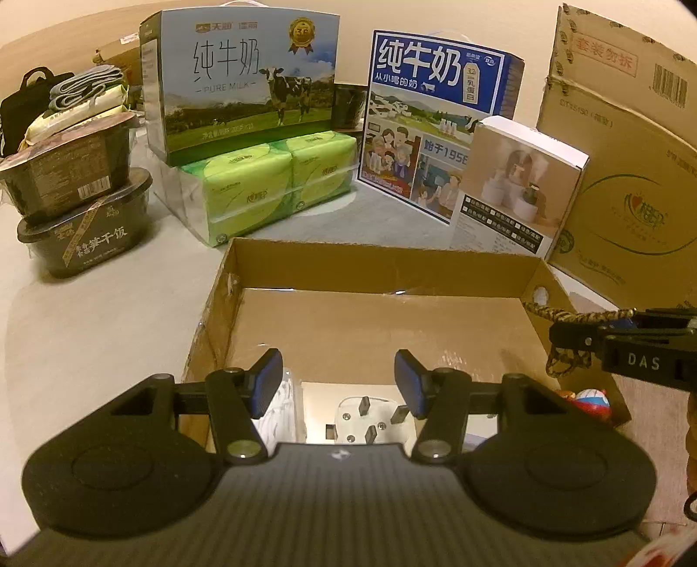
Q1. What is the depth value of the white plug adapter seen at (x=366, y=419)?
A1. 204 mm

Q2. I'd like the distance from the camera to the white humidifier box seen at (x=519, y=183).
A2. 309 mm

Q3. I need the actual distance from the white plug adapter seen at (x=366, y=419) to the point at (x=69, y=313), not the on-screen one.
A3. 341 mm

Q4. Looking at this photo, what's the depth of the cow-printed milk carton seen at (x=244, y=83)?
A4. 354 mm

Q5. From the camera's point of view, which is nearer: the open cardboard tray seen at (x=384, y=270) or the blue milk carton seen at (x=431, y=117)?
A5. the open cardboard tray

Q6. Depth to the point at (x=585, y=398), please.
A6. 191 mm

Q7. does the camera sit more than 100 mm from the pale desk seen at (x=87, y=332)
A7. yes

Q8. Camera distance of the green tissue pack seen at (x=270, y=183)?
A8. 396 mm

